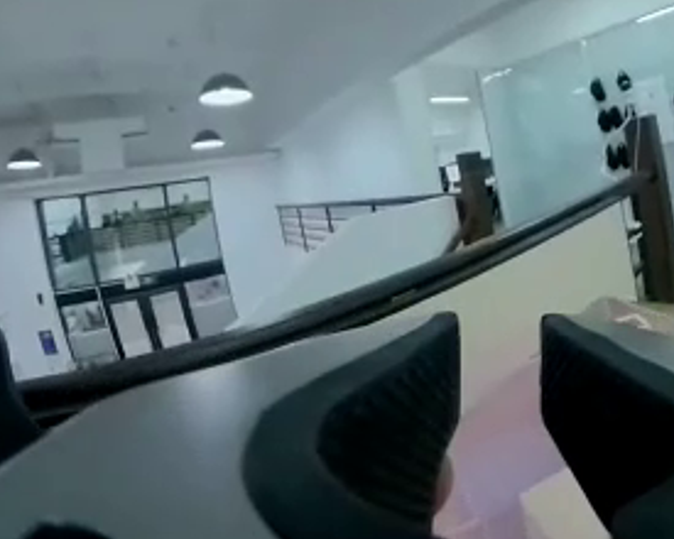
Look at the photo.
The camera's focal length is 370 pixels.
(1) the depth at point column 667, row 246 (metres)? No need to be exact.
Solution: Somewhere near 1.4 metres.
(2) the depth at point column 476, row 60 (metres)? No need to be exact.
Solution: Somewhere near 3.6 metres.
(3) the depth at point column 314, row 273 (metres)? No need to be exact.
Solution: Somewhere near 2.3 metres.
(4) the depth at point column 427, row 221 (metres)? No need to be exact.
Solution: Somewhere near 2.6 metres.
(5) the depth at point column 381, row 35 (metres)? No need to be exact.
Solution: Somewhere near 2.8 metres.
